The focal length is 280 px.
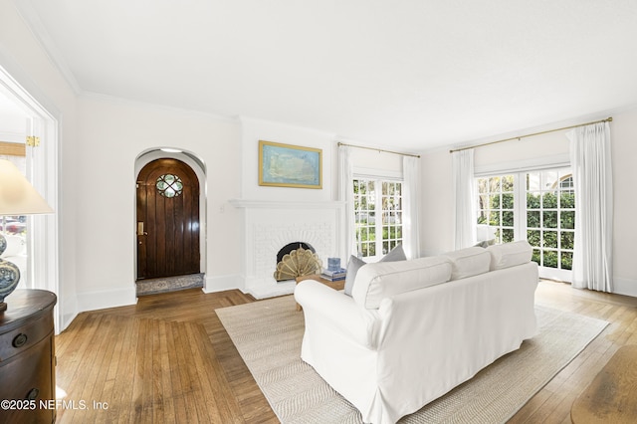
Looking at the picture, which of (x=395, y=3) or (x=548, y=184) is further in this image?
(x=548, y=184)

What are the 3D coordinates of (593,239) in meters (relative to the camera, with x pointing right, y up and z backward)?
(3.99, -0.40, -4.10)

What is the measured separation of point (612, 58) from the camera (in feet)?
8.60

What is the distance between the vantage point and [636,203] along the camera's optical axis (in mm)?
3840

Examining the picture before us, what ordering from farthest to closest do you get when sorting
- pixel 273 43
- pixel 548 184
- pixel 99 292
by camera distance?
pixel 548 184
pixel 99 292
pixel 273 43

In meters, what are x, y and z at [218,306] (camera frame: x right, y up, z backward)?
(-1.27, -1.19, -3.58)

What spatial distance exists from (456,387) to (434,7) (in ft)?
8.59

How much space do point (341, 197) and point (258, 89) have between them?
2.58 metres

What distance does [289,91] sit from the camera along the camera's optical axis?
3371 mm

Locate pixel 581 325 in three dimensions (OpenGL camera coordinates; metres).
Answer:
(2.69, -1.16, -2.89)

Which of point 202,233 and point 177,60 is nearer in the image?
point 177,60

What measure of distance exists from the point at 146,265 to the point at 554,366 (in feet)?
18.5

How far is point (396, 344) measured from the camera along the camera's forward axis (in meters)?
1.55

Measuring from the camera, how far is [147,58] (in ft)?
8.71

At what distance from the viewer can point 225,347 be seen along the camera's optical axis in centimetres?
250

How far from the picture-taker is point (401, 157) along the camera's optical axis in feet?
21.0

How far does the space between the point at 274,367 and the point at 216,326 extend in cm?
106

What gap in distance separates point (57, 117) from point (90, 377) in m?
2.37

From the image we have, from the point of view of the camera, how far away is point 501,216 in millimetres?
5312

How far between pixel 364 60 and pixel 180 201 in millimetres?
4215

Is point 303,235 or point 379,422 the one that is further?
point 303,235

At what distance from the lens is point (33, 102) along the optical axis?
2.25 m

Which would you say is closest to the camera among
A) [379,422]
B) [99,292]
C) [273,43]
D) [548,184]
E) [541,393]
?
[379,422]
